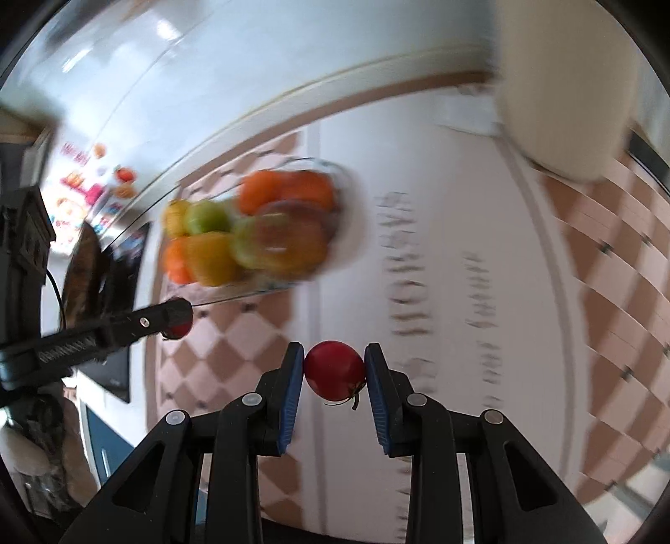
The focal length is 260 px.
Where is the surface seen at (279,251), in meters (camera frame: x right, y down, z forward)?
(-0.037, -0.022, 0.174)

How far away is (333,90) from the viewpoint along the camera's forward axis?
1.009 ft

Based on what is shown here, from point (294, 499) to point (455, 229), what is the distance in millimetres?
306

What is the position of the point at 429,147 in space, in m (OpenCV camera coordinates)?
(0.105, -0.151, 0.242)

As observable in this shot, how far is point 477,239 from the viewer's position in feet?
0.651

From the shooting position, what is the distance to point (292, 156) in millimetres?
323

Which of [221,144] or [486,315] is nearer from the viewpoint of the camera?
[486,315]

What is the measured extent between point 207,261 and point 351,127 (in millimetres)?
245

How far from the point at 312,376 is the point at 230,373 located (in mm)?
194

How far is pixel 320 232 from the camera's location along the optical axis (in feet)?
0.588

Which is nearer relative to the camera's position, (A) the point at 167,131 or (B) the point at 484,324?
(B) the point at 484,324

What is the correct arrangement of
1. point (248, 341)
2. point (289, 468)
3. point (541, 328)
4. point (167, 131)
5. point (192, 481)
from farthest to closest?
point (167, 131) → point (248, 341) → point (289, 468) → point (541, 328) → point (192, 481)

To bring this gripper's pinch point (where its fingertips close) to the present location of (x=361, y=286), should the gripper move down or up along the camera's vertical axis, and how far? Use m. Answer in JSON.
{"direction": "up", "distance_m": 0.035}

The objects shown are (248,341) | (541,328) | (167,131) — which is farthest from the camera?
(167,131)

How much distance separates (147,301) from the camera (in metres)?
0.386

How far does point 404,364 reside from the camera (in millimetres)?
197

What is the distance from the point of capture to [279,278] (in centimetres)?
19.3

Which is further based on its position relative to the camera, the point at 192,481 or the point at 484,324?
the point at 484,324

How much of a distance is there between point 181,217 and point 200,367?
0.195m

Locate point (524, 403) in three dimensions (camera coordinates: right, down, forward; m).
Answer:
(0.150, 0.094, 0.146)

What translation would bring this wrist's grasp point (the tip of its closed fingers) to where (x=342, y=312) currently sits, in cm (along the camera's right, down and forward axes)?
(0.7, -1.1, 10.1)

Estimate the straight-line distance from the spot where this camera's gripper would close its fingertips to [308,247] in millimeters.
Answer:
80

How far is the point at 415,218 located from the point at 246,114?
333mm

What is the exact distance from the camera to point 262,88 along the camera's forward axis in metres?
0.301

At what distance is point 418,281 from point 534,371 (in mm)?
128

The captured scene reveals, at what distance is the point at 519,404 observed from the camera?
14.8 cm

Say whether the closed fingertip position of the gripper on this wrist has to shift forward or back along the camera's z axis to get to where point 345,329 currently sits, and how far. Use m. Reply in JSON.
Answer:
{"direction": "forward", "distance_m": 0.096}
